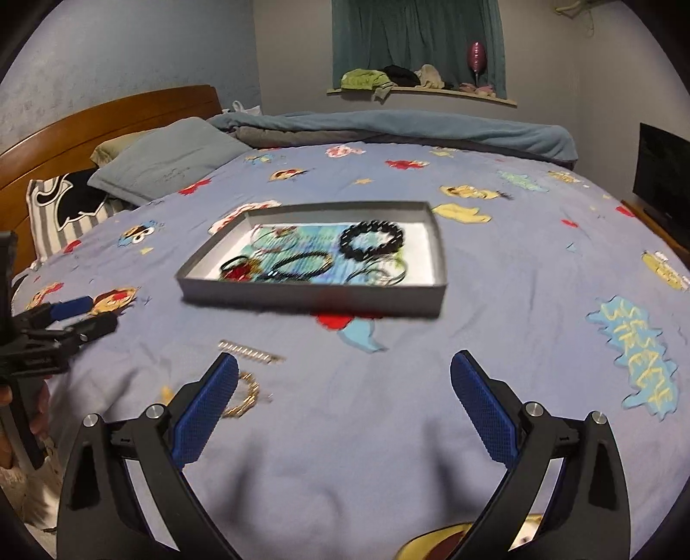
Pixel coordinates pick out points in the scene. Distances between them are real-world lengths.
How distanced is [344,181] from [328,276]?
1.252 feet

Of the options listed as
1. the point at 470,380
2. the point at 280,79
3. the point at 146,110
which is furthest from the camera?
the point at 280,79

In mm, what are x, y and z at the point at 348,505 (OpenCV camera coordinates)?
(4, 121, 106)

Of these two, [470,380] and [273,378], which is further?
[273,378]

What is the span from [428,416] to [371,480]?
55 mm

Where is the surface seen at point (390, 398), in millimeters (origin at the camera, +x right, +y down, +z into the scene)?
(33, 77, 164)

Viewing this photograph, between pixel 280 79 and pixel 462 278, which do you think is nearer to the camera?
pixel 462 278

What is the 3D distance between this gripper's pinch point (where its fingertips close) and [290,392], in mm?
74

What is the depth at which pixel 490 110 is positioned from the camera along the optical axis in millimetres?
1600

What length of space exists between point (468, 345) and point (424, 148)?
0.953 meters

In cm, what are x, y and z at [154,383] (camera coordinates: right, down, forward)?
(-16.7, 9.1, 18.1)

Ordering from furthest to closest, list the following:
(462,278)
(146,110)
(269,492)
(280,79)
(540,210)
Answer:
(280,79) > (146,110) > (540,210) > (462,278) > (269,492)

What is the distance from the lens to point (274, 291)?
0.243m

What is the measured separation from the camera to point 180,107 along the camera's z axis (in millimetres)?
1123

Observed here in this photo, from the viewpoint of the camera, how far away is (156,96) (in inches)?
37.18

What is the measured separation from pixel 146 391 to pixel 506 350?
0.308 meters

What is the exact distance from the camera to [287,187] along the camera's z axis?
1.956 feet

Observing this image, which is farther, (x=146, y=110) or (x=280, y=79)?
(x=280, y=79)

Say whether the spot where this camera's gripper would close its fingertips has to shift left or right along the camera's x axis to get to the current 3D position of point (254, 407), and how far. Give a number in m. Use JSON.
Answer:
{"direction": "left", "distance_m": 0.062}

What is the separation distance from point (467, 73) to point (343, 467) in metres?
3.072

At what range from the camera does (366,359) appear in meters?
0.195

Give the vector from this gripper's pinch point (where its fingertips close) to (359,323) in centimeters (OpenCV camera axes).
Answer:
(1.4, -0.1, 9.8)

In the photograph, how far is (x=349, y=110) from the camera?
194.9 cm

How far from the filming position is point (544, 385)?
143mm

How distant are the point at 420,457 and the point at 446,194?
0.481 meters

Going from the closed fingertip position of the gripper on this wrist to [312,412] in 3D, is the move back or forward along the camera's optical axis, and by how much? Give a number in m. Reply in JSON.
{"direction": "forward", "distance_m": 0.032}

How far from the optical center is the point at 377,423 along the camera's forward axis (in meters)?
0.149
